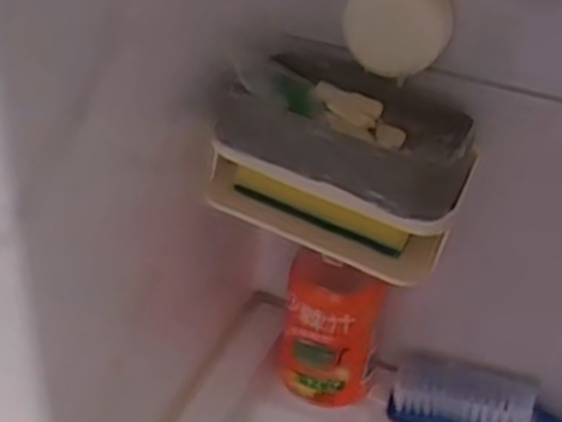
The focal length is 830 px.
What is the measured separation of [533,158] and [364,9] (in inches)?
4.91

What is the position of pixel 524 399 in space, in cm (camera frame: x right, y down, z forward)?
(15.1, 11.7, 51.5)

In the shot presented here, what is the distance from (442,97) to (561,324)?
0.546 feet

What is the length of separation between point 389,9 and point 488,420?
10.25 inches

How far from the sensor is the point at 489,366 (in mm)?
536

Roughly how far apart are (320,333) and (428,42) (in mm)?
187

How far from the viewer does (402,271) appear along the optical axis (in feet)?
1.41

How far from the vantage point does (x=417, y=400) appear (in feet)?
1.74

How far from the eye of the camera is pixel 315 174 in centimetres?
39.8

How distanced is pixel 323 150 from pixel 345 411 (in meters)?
0.22

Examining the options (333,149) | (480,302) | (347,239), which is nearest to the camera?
(333,149)

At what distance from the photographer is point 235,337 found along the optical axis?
0.58 metres

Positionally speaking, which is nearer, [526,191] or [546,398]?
[526,191]

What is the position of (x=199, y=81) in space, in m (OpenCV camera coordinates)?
(-0.043, -0.069, 0.436)

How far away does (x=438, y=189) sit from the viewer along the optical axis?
15.23 inches

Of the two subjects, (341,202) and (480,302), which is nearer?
(341,202)

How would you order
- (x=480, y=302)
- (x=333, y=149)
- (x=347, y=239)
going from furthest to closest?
(x=480, y=302) > (x=347, y=239) > (x=333, y=149)

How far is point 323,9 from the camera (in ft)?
1.52

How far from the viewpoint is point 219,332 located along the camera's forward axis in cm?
57.3

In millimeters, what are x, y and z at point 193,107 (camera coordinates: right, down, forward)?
(-47, -56, 447)

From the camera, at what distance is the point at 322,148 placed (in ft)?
1.28

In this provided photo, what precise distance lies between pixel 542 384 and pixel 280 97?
0.850ft
